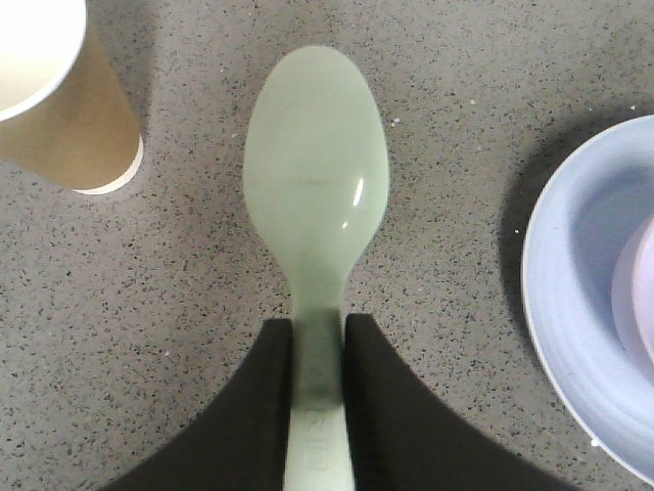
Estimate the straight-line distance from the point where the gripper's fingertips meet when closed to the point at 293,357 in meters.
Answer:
0.015

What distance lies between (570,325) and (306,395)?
0.245 metres

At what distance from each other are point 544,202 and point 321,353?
0.811 feet

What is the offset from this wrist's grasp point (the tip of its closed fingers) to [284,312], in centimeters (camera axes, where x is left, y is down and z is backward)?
(1.8, 2.3, -18.2)

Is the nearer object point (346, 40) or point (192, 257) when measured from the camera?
point (192, 257)

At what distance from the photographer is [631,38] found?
1.183ft

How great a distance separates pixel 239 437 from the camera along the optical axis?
0.071m

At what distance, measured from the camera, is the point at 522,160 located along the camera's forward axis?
33.4cm

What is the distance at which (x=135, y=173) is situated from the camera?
320 millimetres

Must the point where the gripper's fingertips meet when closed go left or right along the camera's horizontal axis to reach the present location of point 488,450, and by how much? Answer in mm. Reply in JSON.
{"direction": "right", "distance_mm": 23}

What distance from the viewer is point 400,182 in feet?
1.073

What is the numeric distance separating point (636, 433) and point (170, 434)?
0.261 m

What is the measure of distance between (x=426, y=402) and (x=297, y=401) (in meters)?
0.035

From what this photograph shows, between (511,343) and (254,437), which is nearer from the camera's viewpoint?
(254,437)

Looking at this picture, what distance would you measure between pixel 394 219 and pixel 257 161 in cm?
20.4

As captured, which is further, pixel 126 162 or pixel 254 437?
pixel 126 162

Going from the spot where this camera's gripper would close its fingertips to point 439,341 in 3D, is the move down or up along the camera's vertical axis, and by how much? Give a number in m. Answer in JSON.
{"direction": "down", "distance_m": 0.040}

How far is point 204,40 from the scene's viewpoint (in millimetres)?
348

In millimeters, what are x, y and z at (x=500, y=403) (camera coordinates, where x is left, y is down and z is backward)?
(-108, 104, -295)

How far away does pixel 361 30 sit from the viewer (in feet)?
1.165

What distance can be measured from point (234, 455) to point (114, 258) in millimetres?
264

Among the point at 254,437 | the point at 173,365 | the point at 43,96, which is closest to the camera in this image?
the point at 254,437

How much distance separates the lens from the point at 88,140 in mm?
247

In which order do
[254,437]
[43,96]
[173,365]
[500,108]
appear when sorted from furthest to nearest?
[500,108]
[173,365]
[43,96]
[254,437]

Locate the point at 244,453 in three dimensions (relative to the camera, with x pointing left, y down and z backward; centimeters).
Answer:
(0.9, 3.0, -6.7)

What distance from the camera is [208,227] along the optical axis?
31.4cm

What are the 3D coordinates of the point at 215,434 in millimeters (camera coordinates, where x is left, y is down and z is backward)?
(14, 30, -72)
